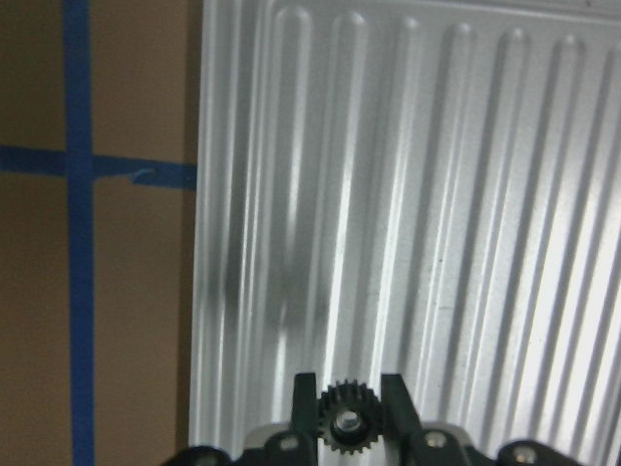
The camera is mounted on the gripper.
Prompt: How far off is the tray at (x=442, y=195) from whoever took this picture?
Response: 181 millimeters

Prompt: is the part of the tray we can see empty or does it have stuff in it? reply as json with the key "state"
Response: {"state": "empty"}

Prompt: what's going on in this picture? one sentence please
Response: a gripper with a small toothed gear at its middle is over a ribbed silver tray, next to a brown surface with blue tape on it.

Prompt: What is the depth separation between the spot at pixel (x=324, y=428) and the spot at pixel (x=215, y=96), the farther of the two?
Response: 51 millimeters

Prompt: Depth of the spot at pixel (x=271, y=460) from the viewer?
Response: 105 millimeters

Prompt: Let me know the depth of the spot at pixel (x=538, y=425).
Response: 200 millimeters

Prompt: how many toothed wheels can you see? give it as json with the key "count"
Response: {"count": 1}

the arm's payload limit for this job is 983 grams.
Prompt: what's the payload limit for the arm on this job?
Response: the payload limit is 983 grams.

